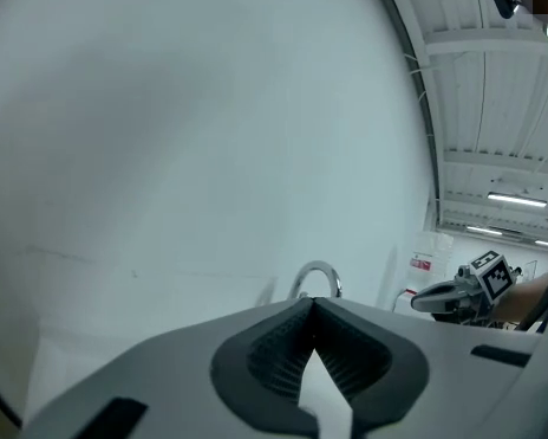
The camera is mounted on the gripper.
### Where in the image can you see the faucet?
(x=315, y=265)

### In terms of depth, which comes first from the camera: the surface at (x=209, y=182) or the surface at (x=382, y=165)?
The surface at (x=209, y=182).

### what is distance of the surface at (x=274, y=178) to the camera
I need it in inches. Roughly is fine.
18 inches.

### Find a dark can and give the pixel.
Not visible.

